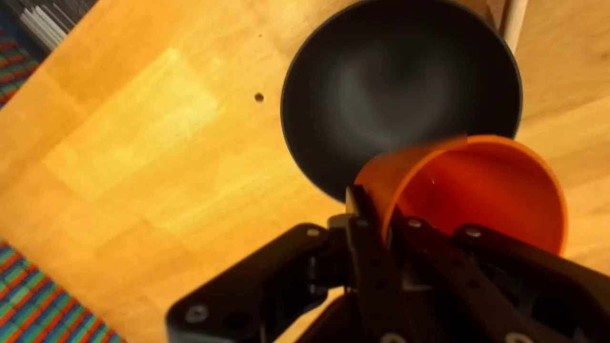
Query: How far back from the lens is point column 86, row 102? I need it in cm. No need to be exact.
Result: 39 centimeters
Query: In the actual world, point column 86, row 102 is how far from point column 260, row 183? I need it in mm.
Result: 213 millimeters
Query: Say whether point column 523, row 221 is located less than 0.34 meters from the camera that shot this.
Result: yes
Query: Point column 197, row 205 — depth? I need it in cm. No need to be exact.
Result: 44 centimeters
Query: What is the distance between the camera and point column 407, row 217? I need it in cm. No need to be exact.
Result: 14 centimeters
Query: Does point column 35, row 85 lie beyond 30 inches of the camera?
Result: no
